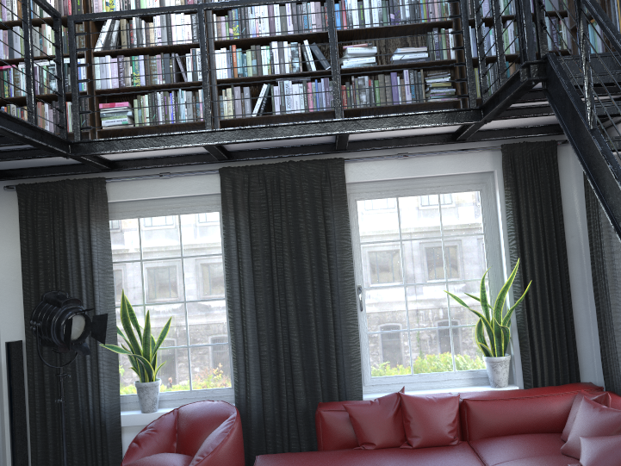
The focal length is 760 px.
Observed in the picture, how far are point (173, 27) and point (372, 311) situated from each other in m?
2.59

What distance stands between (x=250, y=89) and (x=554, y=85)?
2.76 metres

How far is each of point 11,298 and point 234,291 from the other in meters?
1.72

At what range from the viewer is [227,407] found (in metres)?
5.28

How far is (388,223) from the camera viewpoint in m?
5.87

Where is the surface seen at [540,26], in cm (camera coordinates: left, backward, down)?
(-111, -368, -100)

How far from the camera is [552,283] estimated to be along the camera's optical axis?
5.62m

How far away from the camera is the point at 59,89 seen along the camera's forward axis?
480 centimetres

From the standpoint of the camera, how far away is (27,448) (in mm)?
5745

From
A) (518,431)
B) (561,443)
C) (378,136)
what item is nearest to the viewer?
(561,443)

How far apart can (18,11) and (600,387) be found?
4963 mm

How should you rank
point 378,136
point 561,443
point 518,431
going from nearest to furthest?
point 561,443 < point 518,431 < point 378,136

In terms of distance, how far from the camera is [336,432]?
528 centimetres

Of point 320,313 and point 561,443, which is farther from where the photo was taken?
point 320,313

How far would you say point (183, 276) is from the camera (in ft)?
19.3

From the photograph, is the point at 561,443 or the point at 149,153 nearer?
the point at 561,443

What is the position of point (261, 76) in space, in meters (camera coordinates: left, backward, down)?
(0.36, -5.49, -1.14)

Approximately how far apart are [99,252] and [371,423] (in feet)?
7.63

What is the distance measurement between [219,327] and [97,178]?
1458 mm

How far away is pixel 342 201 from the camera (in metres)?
5.65

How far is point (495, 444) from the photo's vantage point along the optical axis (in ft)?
16.4

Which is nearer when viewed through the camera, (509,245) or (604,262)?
(604,262)

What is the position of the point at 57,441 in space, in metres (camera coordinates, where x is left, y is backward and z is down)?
(1.87, -5.66, 1.54)
